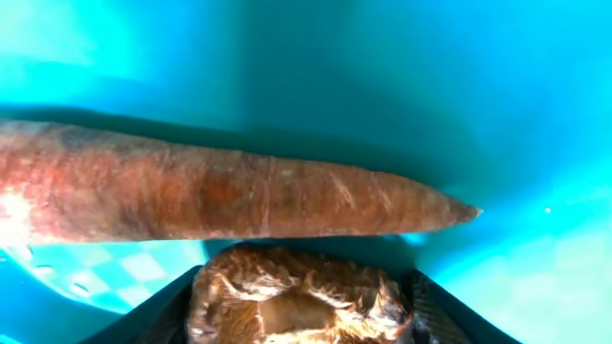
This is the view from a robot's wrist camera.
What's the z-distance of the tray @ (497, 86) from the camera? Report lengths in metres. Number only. 0.064
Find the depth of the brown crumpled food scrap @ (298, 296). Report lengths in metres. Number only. 0.081
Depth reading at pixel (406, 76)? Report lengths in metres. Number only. 0.064
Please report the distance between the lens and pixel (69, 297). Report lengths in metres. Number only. 0.113
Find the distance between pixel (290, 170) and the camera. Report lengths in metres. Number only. 0.065
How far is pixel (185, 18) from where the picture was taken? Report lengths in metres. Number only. 0.060
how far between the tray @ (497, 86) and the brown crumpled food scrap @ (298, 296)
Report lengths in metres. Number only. 0.067
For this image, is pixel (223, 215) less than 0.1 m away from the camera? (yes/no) yes
